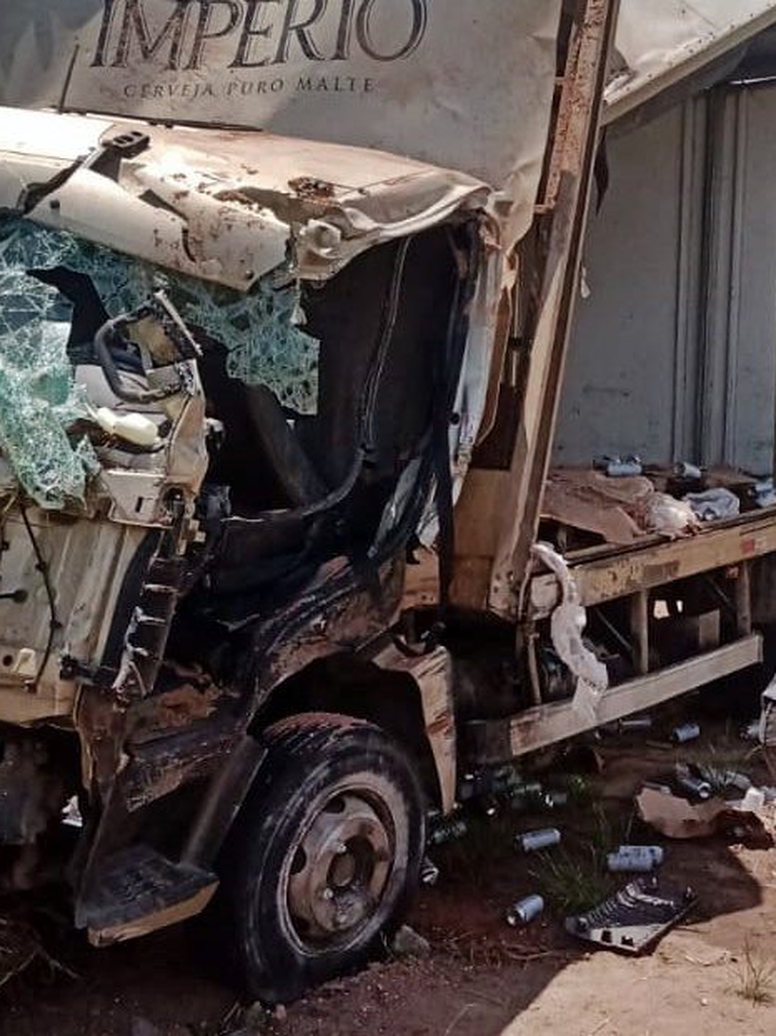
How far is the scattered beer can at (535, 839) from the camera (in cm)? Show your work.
Edges: (516, 845), (561, 835)
True span ≈ 18.4 cm
Span in the image = sqrt((561 - 516)^2 + (845 - 835)^2) = 46 px
Focal length ≈ 1500 px
Distance from the camera = focal length * true span / span in the image = 1500 * 18.4 / 46 = 600.0 cm
